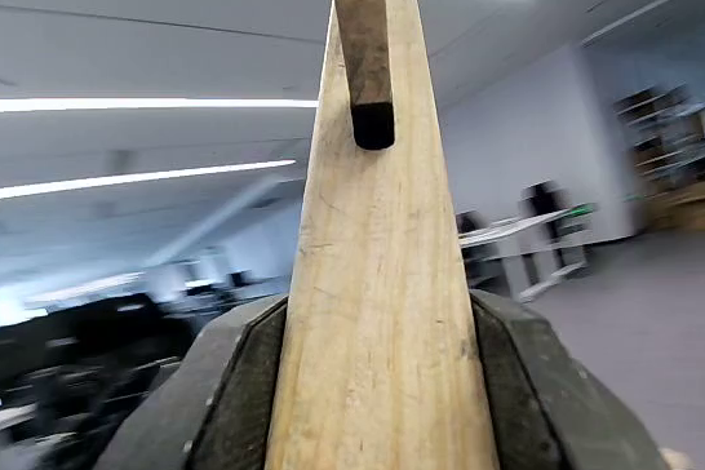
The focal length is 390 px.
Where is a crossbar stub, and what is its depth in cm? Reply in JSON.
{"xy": [359, 22], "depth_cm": 9.5}
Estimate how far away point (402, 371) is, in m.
0.08
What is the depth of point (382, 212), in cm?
9.8
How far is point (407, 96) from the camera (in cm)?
12.2
